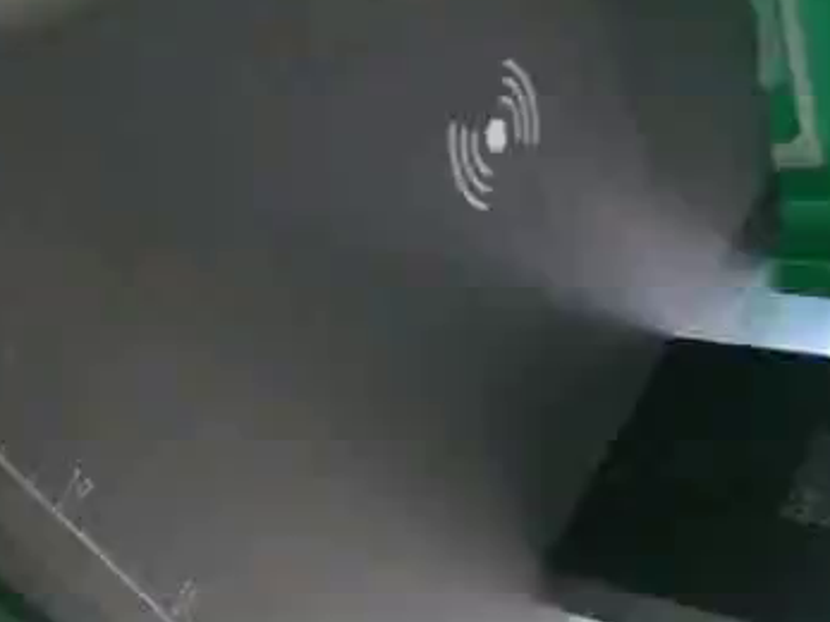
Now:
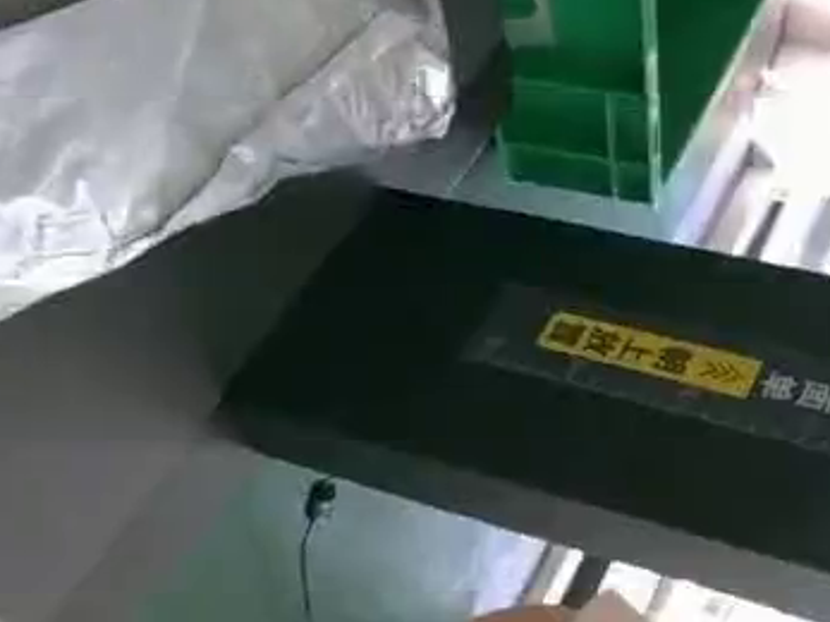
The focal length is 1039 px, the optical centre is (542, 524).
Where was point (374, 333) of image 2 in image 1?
[684, 491]
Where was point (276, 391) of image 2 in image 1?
[593, 556]
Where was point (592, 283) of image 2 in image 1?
out of view
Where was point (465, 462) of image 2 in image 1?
out of view
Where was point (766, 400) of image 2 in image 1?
out of view
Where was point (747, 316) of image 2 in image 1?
out of view
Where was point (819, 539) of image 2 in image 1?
out of view
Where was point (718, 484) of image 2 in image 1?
out of view
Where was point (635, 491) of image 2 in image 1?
out of view
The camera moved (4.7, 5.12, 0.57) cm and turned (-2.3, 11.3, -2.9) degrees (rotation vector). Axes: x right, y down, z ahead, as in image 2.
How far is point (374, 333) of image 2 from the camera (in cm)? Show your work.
In image 1: (684, 491)
Lens distortion: small
Corrected for the turn = (684, 491) rotated by (2.3, -11.3, 2.9) degrees = (481, 451)
Disparity in y = 451 - 333 = 118 px
Pixels from centre = 451 - 524 = -73 px
Depth = (focal length · move down - pixels from centre · move ahead) / disparity = (1039 · 5.12 - (-73) · 0.57) / 118 = (5319.68 - (-41.61)) / 118 = 5361.29 / 118 = 45.4 cm
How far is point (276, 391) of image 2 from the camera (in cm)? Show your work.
In image 1: (593, 556)
Lens distortion: small
Corrected for the turn = (593, 556) rotated by (2.3, -11.3, 2.9) degrees = (386, 512)
Disparity in y = 512 - 391 = 121 px
Pixels from centre = 512 - 524 = -12 px
Depth = (focal length · move down - pixels from centre · move ahead) / disparity = (1039 · 5.12 - (-12) · 0.57) / 121 = (5319.68 - (-6.84)) / 121 = 5326.52 / 121 = 44.0 cm
